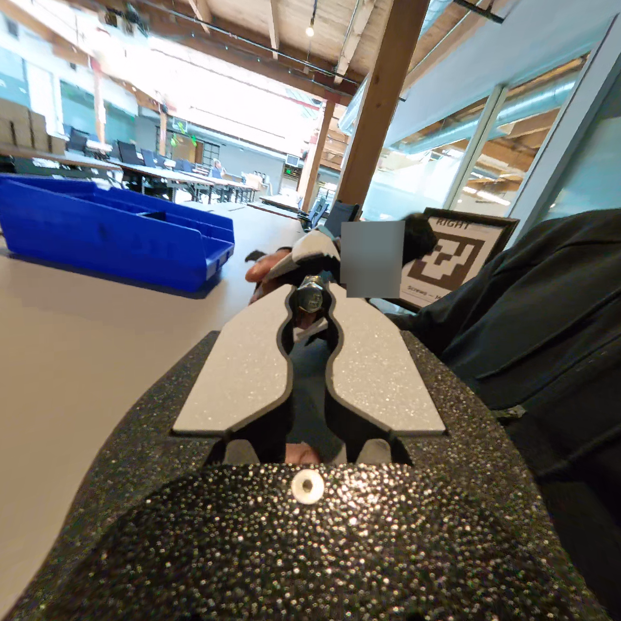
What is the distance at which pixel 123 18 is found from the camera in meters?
4.159

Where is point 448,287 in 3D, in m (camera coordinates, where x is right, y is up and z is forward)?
(0.373, 0.063, 0.705)

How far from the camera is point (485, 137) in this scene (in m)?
2.550

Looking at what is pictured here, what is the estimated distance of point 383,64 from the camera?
139.6cm

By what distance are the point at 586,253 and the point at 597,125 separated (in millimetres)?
2220

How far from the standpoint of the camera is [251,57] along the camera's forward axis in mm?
4834

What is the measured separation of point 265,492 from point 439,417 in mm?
46

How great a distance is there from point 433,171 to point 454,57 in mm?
1444

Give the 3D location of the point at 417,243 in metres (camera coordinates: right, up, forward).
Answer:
(0.104, 0.065, 0.253)

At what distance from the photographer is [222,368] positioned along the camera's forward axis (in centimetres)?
8.0

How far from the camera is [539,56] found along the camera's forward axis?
2.004 metres

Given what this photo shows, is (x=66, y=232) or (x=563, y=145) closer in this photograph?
(x=66, y=232)

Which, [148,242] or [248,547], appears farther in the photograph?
[148,242]

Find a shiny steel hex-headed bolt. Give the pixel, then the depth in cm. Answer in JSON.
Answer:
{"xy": [309, 297], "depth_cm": 13.1}

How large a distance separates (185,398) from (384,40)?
1.968m

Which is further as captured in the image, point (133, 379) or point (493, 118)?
point (493, 118)

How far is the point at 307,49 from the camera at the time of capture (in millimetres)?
4788

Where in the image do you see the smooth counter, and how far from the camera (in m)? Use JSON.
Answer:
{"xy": [84, 336], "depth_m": 0.266}

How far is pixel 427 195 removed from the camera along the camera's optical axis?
334.8cm
